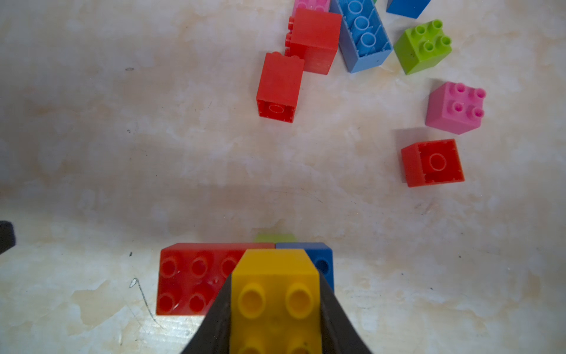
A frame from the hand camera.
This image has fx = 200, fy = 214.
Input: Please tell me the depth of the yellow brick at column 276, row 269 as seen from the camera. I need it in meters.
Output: I'd estimate 0.075 meters.
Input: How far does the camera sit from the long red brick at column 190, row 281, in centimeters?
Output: 10.8 centimeters, roughly.
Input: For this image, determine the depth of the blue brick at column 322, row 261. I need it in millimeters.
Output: 114 millimeters.
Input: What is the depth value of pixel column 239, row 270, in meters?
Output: I'd estimate 0.076 meters.
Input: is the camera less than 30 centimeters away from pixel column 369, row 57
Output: Yes
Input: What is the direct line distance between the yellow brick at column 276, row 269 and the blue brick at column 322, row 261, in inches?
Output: The distance is about 1.9 inches.
